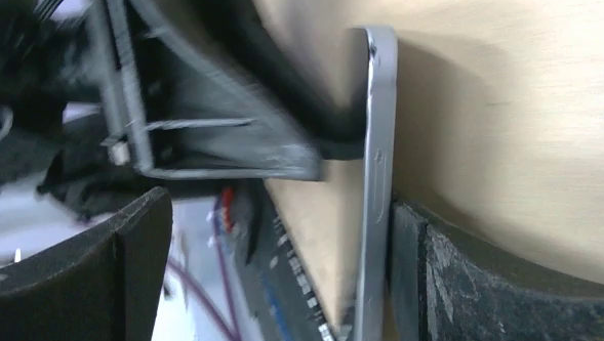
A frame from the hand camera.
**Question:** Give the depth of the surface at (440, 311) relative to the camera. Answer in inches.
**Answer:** About 3.7 in.

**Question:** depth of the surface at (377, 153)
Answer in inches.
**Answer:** About 5.3 in.

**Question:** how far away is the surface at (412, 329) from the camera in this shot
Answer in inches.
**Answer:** About 4.5 in.

